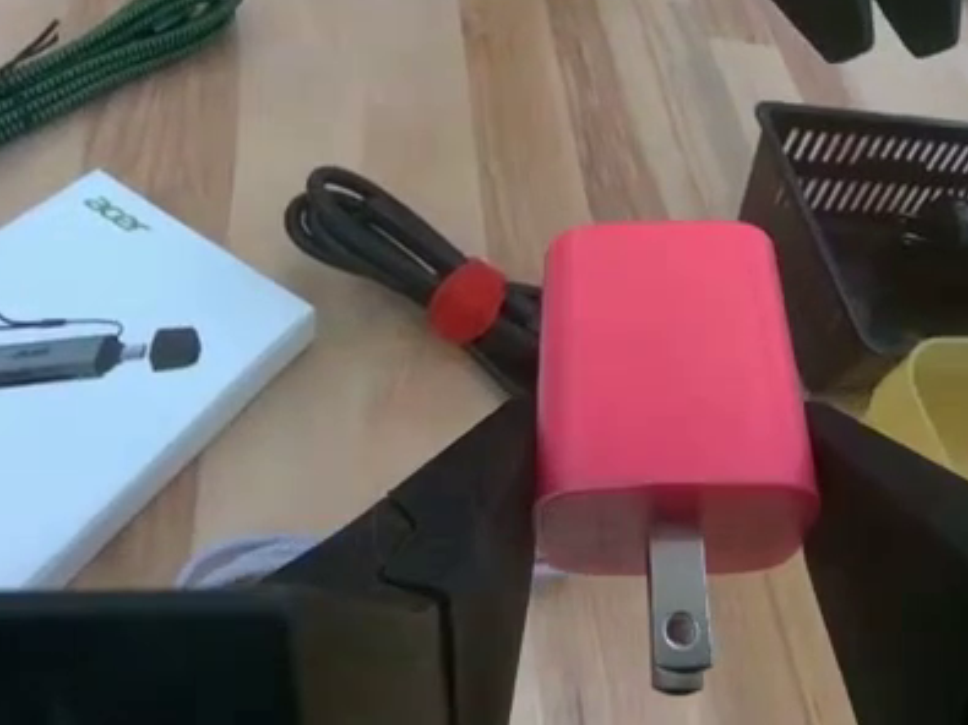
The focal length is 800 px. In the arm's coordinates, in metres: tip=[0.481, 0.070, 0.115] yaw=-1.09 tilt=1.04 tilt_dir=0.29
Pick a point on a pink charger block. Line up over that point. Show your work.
Pink charger block: pixel (677, 400)
Where the gripper would land: (667, 427)
Gap right in the image ≈ -0.006 m
Gap up in the image ≈ -0.006 m, ignoring height (the point only appears above the landing spot because of the viewpoint)
Image right, in the arm's axes = (cos(yaw), sin(yaw)) = (cos(-1.09), sin(-1.09)) = (0.462, -0.887)
Image up, in the arm's axes = (-sin(yaw), cos(yaw)) = (0.887, 0.462)
Move = gap right × image right + gap up × image up = -0.006 × (0.462, -0.887) + (-0.006) × (0.887, 0.462) = (-0.008, 0.003) m
New position = tip + move = (0.481, 0.070) + (-0.008, 0.003) = (0.473, 0.073) m
Distance to move = √((-0.008)² + 0.003²) = 0.009 m
Already lined up (within 0.02 m)? 0.009 < 0.02, so yes
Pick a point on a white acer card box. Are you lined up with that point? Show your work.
White acer card box: pixel (25, 378)
Where the gripper would land: (667, 427)
Gap right in the image ≈ -0.125 m
Gap up in the image ≈ 0.053 m
Image right, in the arm's axes = (cos(yaw), sin(yaw)) = (cos(-1.09), sin(-1.09)) = (0.462, -0.887)
Image up, in the arm's axes = (-sin(yaw), cos(yaw)) = (0.887, 0.462)
Move = gap right × image right + gap up × image up = -0.125 × (0.462, -0.887) + 0.053 × (0.887, 0.462) = (-0.011, 0.135) m
New position = tip + move = (0.481, 0.070) + (-0.011, 0.135) = (0.470, 0.205) m
Distance to move = √((-0.011)² + 0.135²) = 0.135 m
Lined up (within 0.02 m)? 0.135 ≥ 0.02, so no
